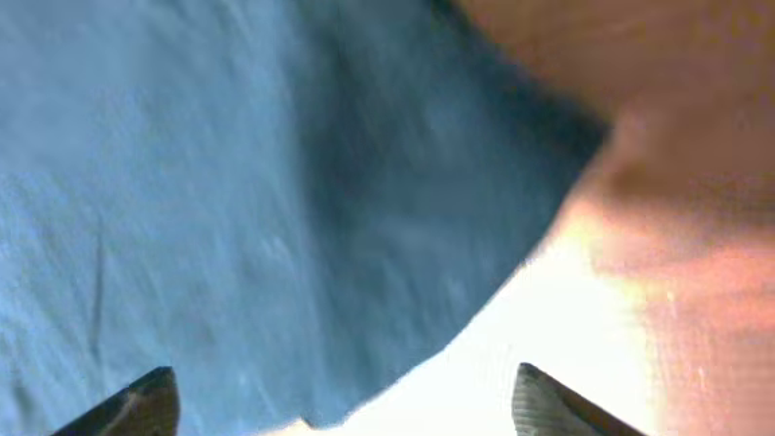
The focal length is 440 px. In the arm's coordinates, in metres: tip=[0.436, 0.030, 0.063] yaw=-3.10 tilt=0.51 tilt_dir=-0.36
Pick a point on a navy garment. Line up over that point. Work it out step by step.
Navy garment: at (241, 183)
Going straight down, the gripper lands at: (435, 295)
Offset right in the picture ≈ -0.086 m
Offset up in the picture ≈ 0.037 m
Picture right, in the arm's axes = (cos(yaw), sin(yaw)) = (cos(-3.10), sin(-3.10)) = (-0.999, -0.042)
Picture up, in the arm's axes = (-sin(yaw), cos(yaw)) = (0.042, -0.999)
Move = offset right × picture right + offset up × picture up = -0.086 × (-0.999, -0.042) + 0.037 × (0.042, -0.999) = (0.087, -0.033) m
Target = tip + move = (0.436, 0.030) + (0.087, -0.033) = (0.523, -0.003) m
Length of the move = √(0.087² + (-0.033)²) = 0.093 m
Lined up before moving (within 0.02 m)? 0.093 ≥ 0.02, so no
